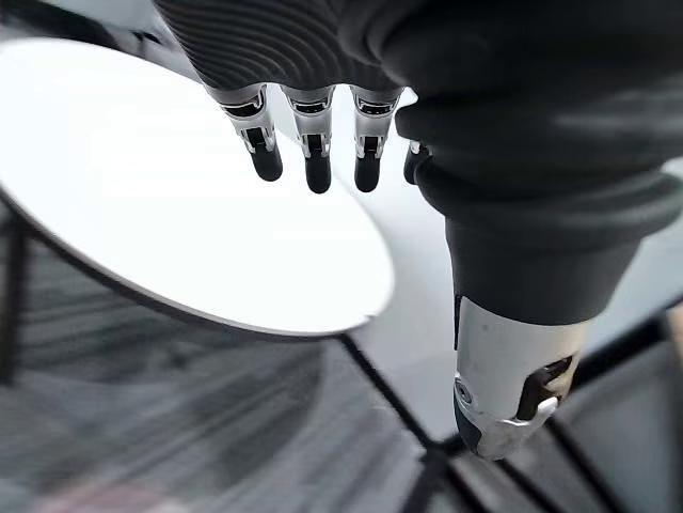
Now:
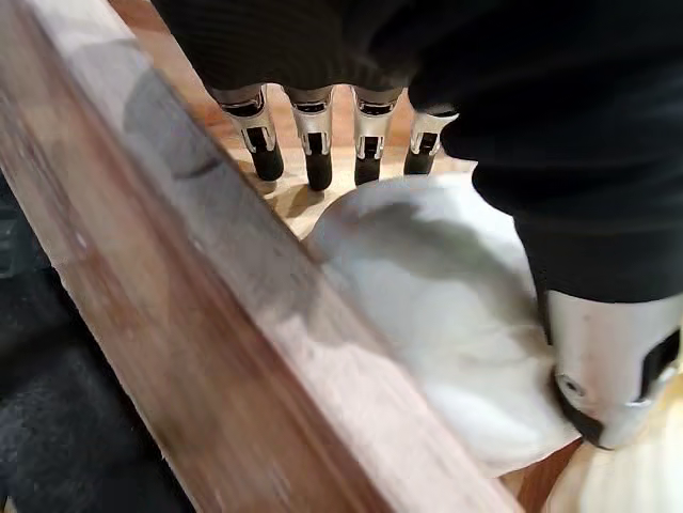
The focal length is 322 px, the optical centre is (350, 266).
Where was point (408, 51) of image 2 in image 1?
on the gripper
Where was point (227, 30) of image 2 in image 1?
on the gripper
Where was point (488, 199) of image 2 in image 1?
on the gripper
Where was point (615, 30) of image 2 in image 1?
on the gripper
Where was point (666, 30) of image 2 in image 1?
on the gripper
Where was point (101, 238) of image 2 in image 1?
out of view
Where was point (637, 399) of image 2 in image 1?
on the gripper
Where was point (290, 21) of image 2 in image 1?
on the gripper
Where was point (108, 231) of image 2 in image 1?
out of view
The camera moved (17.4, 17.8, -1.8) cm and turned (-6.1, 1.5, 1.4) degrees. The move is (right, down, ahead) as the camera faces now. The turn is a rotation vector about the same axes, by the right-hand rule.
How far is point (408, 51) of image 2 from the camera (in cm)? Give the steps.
Same point in image 1: it moves with the camera, so can't triangulate
Depth ≈ 6.0 cm
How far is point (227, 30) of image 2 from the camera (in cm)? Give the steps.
Same point in image 1: it moves with the camera, so can't triangulate
Depth ≈ 3.9 cm
